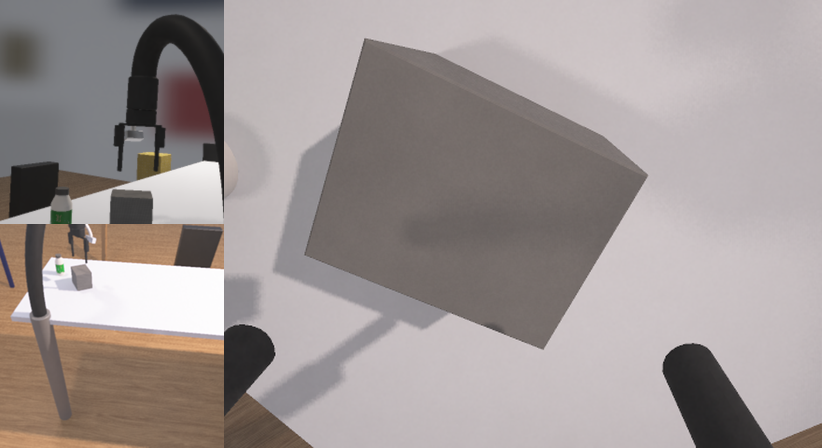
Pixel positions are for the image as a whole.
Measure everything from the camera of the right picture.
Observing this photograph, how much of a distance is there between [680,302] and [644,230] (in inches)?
2.29

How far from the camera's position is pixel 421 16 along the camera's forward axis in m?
0.192

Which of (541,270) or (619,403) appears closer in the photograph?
(541,270)

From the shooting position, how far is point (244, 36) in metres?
0.197

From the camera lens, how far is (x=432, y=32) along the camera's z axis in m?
0.194

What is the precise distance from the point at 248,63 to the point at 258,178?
0.064m

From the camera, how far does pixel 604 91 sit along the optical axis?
202 mm

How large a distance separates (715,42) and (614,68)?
51 mm

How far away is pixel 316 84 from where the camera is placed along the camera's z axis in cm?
20.5

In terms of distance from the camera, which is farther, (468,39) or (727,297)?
(727,297)

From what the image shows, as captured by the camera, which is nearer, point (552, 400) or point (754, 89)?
point (754, 89)

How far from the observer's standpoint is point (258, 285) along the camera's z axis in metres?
0.252

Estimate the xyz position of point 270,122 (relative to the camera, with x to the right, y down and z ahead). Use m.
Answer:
(-0.141, -0.057, 0.213)

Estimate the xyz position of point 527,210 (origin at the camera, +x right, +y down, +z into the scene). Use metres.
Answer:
(0.001, -0.005, 0.132)

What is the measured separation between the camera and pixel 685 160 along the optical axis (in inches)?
8.45

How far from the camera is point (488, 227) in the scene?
0.135m

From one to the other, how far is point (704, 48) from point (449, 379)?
0.861 feet
